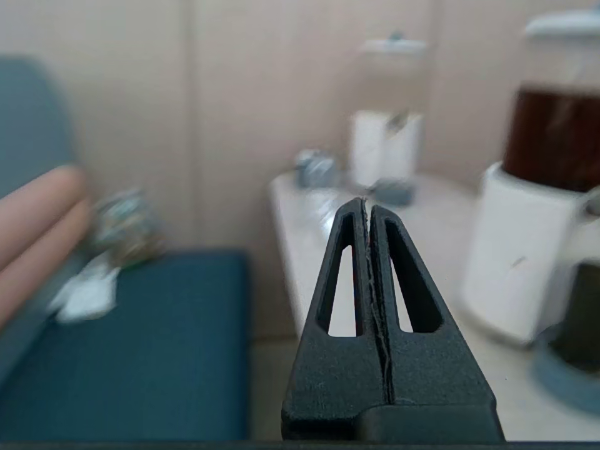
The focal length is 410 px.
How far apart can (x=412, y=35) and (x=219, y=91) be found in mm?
705

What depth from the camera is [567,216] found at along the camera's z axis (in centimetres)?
50.8

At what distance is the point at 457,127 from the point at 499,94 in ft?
0.674

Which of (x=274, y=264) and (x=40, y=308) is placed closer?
(x=40, y=308)

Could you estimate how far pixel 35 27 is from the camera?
1.266 metres

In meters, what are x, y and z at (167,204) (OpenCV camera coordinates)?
(-0.483, -0.076, 1.563)

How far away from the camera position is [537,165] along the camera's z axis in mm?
532

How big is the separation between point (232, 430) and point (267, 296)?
0.991 m

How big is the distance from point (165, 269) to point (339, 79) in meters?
0.907

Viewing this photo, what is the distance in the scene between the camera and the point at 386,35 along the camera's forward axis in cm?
143.1

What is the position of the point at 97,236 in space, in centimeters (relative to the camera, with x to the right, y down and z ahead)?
(-67.2, 3.8, 142.2)

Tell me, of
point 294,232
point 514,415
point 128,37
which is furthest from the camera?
point 128,37

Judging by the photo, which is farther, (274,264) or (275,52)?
(274,264)

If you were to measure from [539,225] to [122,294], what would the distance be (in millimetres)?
1179

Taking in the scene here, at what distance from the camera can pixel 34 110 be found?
3.814 ft

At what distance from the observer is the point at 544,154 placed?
52.5cm

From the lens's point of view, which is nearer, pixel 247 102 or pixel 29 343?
pixel 29 343

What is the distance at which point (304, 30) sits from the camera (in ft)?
4.554

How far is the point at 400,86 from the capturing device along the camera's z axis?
1506 millimetres

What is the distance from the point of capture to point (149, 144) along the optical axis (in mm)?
1464

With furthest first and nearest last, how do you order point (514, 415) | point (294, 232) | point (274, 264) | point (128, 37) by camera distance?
1. point (274, 264)
2. point (128, 37)
3. point (294, 232)
4. point (514, 415)

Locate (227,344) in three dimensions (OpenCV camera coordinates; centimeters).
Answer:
(-18.4, 30.7, 107.5)

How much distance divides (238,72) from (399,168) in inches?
24.96
